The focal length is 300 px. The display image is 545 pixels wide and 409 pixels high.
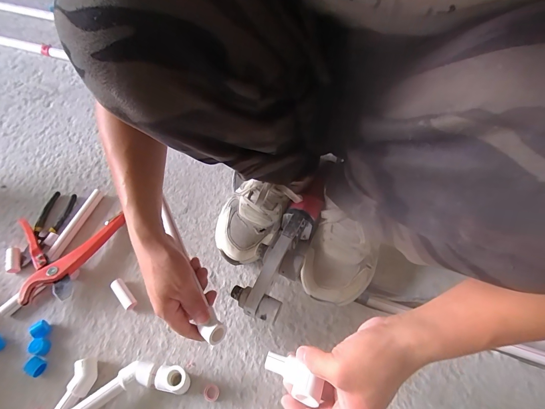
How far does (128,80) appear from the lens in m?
0.19

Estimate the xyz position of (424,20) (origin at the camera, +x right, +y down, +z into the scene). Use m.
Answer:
(0.099, -0.122, 0.216)

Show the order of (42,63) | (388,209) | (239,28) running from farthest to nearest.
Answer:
(42,63), (388,209), (239,28)

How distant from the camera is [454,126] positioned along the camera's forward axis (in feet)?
0.51

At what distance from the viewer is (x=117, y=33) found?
0.551 ft

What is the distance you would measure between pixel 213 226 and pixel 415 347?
383mm

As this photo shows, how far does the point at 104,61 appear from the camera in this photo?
0.18m

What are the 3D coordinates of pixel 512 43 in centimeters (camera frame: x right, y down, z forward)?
(10.0, -6.8, 14.2)

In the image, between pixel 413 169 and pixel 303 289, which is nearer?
pixel 413 169

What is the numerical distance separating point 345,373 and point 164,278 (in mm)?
219

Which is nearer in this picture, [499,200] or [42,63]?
[499,200]

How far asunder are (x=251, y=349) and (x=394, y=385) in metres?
0.23

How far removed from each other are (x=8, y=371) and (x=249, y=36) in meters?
0.57

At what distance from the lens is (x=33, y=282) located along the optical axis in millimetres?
440

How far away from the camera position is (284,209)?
527mm

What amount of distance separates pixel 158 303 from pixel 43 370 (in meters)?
0.24

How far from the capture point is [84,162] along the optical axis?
0.64m

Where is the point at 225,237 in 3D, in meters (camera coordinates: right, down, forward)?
(-0.084, 0.057, 0.520)

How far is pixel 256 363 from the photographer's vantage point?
18.10 inches

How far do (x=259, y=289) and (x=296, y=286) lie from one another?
0.12m

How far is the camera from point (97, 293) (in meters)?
0.48

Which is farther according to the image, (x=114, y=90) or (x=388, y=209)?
(x=388, y=209)

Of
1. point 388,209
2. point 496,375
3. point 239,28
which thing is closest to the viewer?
point 239,28
